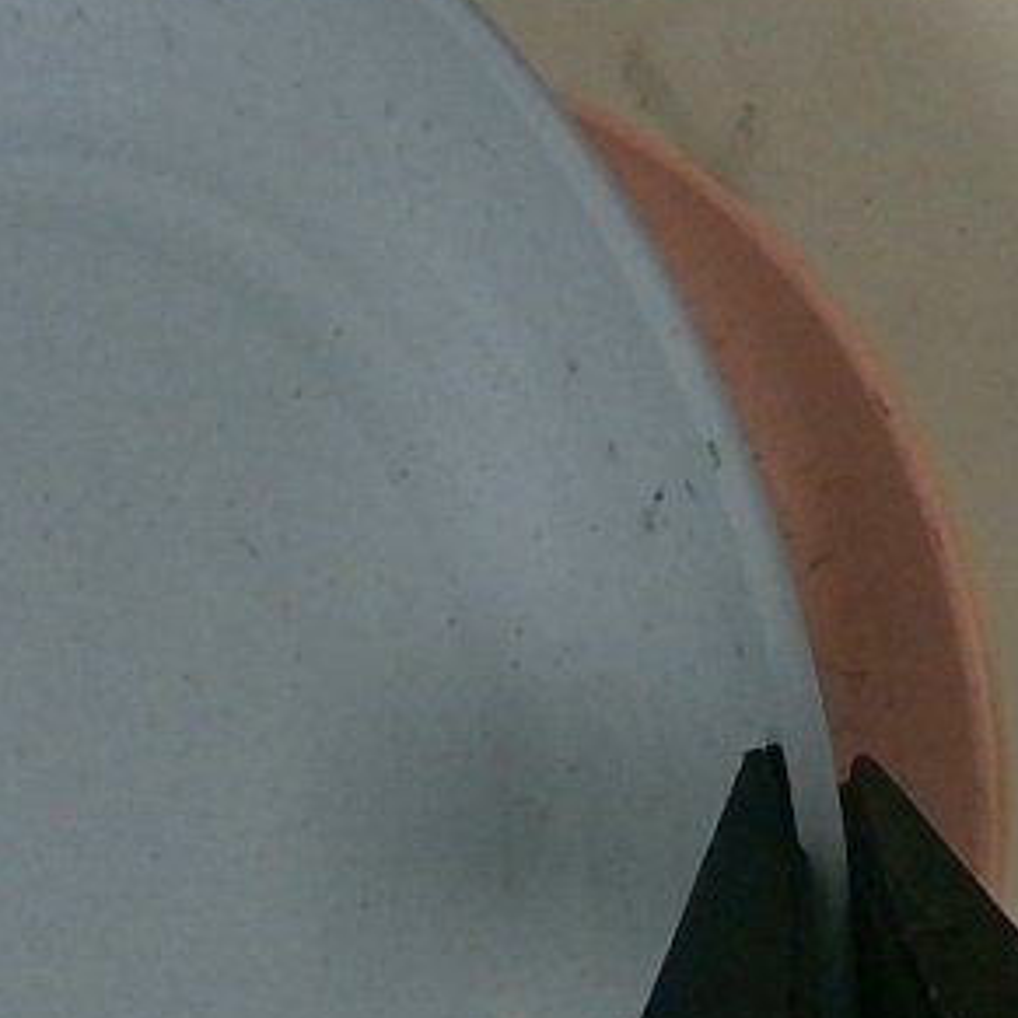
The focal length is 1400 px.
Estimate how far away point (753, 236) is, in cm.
20.4
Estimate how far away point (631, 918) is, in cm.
11.6
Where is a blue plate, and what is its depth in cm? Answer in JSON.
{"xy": [47, 589], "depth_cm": 14.4}
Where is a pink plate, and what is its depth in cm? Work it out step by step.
Location: (865, 526)
Endpoints: (702, 170), (994, 886)
Size in the image = √((994 − 702)² + (886 − 170)²) = 773 px
Physical size ≈ 10.9 cm
Depth = focal length × physical size / size in the image = 1400 × 10.9 / 773 = 19.7 cm
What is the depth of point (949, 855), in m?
0.085
